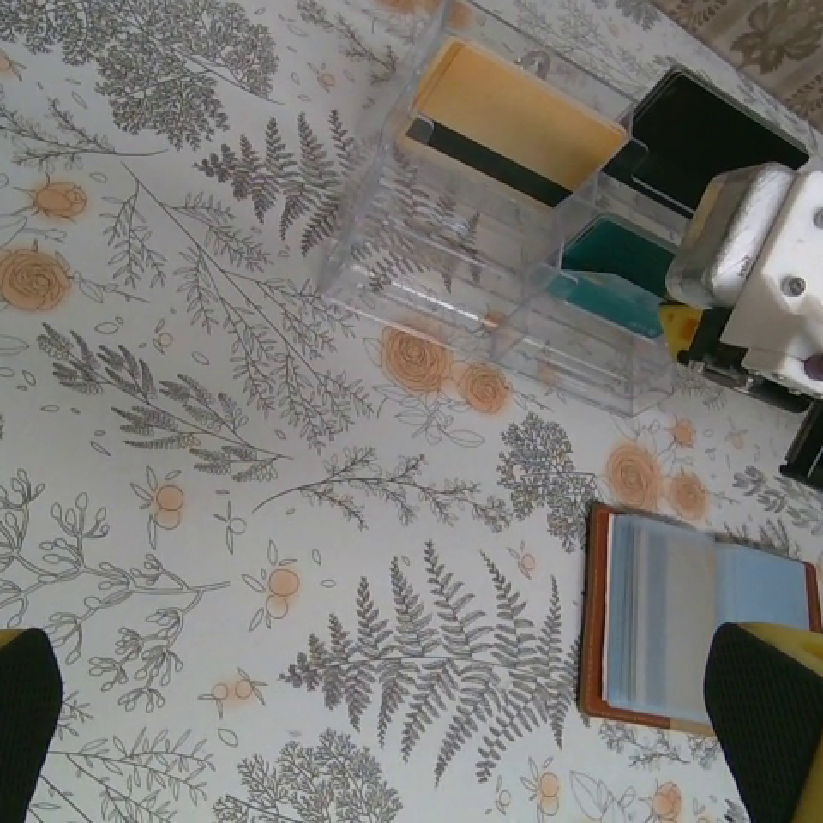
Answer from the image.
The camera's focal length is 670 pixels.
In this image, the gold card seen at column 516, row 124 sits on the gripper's right.
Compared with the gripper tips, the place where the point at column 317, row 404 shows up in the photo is higher.
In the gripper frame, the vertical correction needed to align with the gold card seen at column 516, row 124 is 2 inches up.
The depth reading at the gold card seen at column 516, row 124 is 11 inches.
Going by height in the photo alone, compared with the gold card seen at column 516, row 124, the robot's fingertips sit lower.
